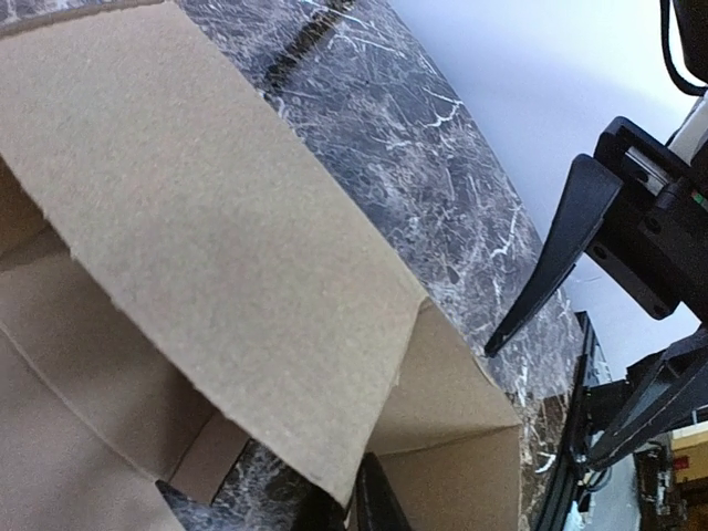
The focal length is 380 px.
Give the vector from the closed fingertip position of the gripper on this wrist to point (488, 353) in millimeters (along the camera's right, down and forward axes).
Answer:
(50, -22, 38)

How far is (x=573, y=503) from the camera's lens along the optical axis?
13.09 inches

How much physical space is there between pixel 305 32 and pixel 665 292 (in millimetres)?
339

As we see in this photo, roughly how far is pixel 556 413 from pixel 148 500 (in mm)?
409

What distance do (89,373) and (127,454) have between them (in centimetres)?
3.4

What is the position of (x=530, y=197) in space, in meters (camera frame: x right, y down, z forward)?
(0.301, -0.113, 0.558)

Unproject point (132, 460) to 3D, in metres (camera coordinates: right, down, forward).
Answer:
(-0.081, 0.074, 0.116)

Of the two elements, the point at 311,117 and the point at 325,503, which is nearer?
the point at 325,503

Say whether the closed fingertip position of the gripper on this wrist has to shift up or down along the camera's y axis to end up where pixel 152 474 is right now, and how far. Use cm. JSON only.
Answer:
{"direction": "down", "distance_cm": 2.6}

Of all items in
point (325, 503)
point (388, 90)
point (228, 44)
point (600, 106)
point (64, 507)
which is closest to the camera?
point (325, 503)

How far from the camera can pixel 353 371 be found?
0.074 meters

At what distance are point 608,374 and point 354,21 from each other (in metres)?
0.721

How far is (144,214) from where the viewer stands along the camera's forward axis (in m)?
0.055

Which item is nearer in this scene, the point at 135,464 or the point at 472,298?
the point at 135,464

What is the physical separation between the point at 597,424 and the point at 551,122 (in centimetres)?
43.8

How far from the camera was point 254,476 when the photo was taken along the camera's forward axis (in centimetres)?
14.6

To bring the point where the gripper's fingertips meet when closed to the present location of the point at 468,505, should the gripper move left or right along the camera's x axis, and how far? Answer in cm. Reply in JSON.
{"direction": "right", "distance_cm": 4.3}

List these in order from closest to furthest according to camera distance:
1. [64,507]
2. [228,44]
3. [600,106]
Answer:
[64,507]
[228,44]
[600,106]

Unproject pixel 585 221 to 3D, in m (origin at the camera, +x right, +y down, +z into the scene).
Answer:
(0.082, -0.015, 0.110)

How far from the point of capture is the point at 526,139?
0.527 meters

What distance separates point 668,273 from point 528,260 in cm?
34.2

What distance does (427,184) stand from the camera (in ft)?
1.094

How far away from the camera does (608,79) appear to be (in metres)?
0.419

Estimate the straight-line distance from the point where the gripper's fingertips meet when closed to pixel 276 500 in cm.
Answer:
8.2

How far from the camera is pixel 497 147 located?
0.555 m

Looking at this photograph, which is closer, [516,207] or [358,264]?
[358,264]

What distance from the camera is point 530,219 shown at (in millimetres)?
515
